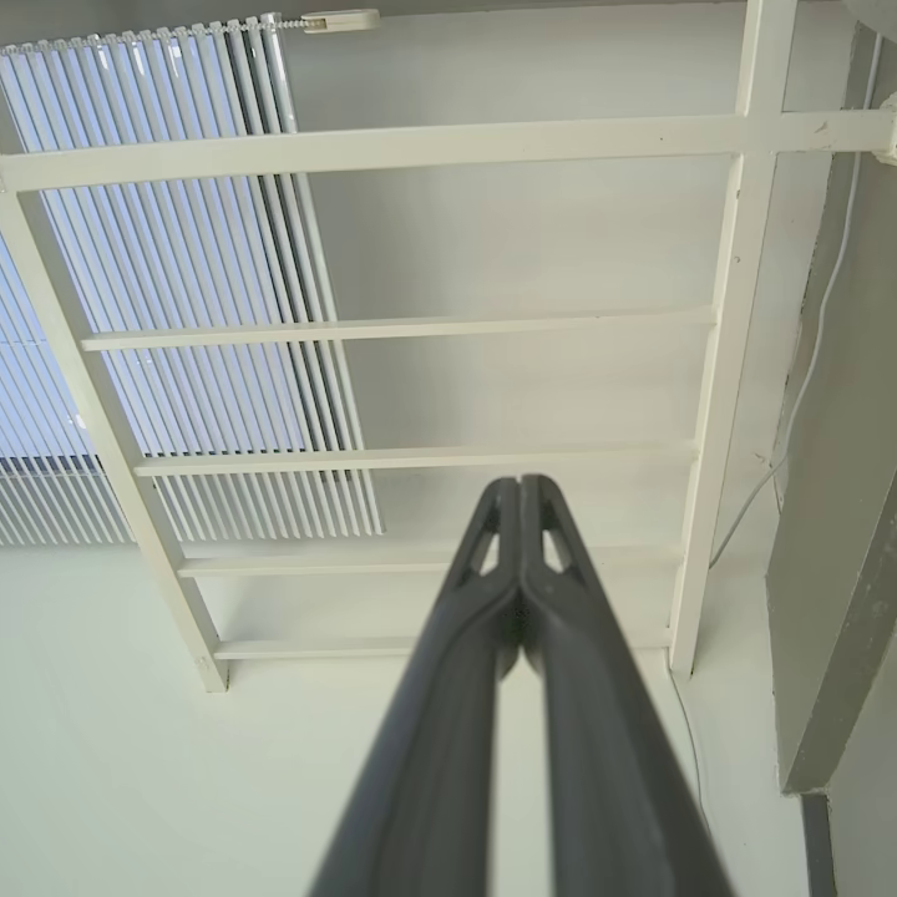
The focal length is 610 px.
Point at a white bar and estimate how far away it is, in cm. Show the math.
Position in the image: (386, 328)
Opposite edges: (81, 342), (713, 314)
Size in the image = sqrt((713 - 81)^2 + (342 - 314)^2) = 633 px
Physical size ≈ 82.7 cm
Depth = focal length * physical size / size in the image = 610 * 82.7 / 633 = 79.7 cm
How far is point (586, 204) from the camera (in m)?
0.924
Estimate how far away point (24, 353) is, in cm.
108.0
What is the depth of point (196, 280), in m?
0.900
